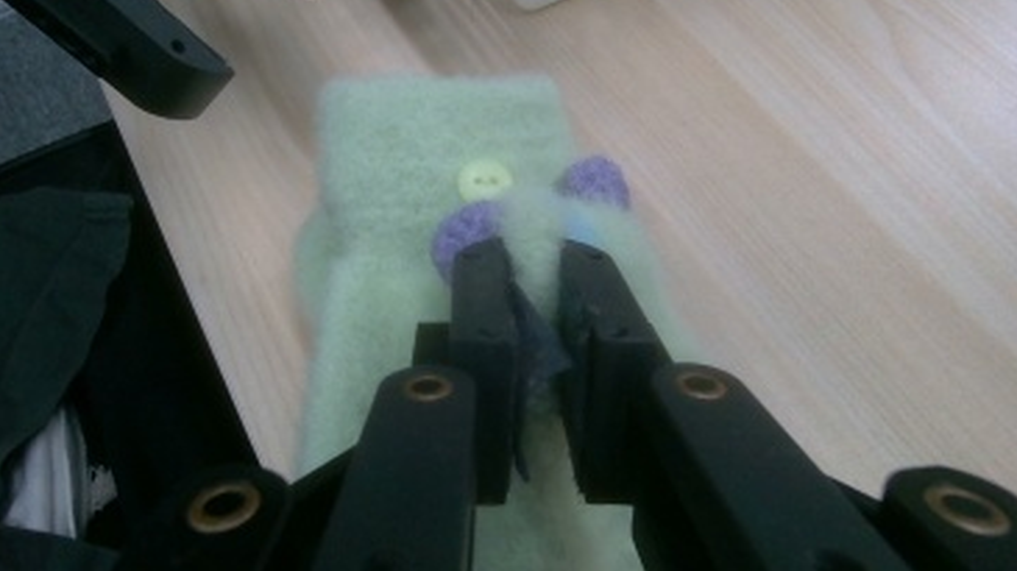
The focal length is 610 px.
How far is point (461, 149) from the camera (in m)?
0.11
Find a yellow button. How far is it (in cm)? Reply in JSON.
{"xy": [486, 176], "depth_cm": 10.3}
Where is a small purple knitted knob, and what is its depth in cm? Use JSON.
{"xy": [592, 179], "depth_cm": 10.5}
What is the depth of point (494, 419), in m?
0.07
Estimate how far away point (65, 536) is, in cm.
22.7
